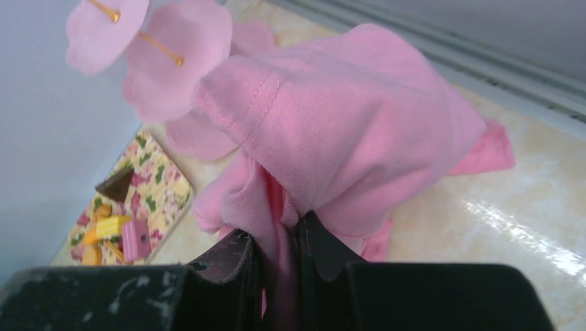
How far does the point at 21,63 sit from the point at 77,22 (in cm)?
18.8

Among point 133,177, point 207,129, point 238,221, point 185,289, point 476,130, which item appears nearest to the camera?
point 185,289

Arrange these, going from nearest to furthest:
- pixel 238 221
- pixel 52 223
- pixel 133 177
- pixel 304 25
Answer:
pixel 238 221
pixel 304 25
pixel 133 177
pixel 52 223

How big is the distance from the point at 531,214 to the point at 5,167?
0.786m

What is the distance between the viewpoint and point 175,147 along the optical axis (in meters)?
0.549

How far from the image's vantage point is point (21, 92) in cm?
48.2

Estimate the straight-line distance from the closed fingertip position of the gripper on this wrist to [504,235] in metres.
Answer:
0.268

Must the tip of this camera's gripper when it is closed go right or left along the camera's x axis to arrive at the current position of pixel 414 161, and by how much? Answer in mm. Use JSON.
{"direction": "right", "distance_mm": 65}

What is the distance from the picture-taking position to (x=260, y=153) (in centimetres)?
10.7

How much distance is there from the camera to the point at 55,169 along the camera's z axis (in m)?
0.584

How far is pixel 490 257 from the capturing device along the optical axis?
0.299 meters

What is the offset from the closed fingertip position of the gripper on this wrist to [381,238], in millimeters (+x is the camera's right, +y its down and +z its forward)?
(104, 61, 192)

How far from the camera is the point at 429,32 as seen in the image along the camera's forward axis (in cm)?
38.9

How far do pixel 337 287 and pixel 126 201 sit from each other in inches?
24.53

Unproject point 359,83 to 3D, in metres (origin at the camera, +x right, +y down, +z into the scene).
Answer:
(0.028, -0.035, 0.125)

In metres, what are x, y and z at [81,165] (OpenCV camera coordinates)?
(-0.439, -0.005, 0.612)

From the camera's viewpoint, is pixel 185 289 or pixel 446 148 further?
pixel 446 148

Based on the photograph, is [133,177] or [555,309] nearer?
[555,309]

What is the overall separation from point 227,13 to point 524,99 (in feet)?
1.226

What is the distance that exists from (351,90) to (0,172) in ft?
2.227

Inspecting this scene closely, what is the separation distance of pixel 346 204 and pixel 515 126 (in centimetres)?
27.6

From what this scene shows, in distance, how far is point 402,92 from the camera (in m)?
0.138

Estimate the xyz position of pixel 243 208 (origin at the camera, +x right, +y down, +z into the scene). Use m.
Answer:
(-0.017, 0.014, 0.104)

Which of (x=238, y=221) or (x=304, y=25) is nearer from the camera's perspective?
(x=238, y=221)

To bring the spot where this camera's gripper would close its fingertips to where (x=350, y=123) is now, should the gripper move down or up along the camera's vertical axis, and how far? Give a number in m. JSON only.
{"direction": "up", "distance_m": 0.038}

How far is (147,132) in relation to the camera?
1.957ft

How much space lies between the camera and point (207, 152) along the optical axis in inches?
20.04
